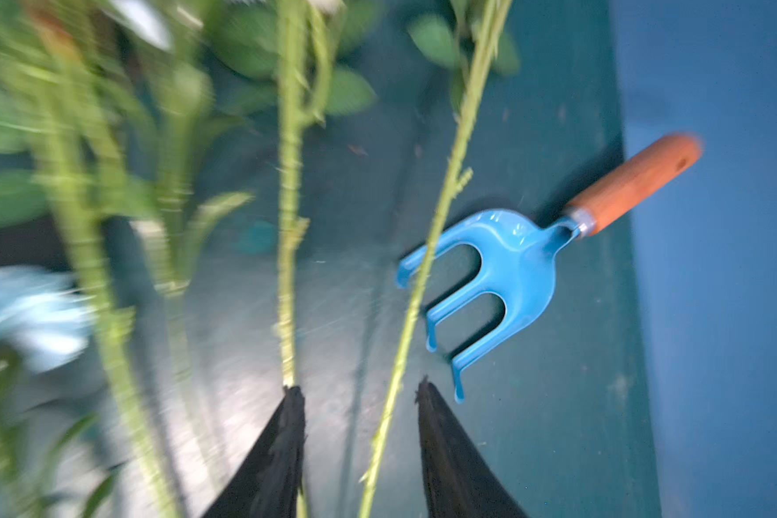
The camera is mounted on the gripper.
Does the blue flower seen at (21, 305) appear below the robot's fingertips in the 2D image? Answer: no
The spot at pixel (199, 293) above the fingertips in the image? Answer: yes
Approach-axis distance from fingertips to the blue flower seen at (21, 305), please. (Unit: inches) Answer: 1.2 inches
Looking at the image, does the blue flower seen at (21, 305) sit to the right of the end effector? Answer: no
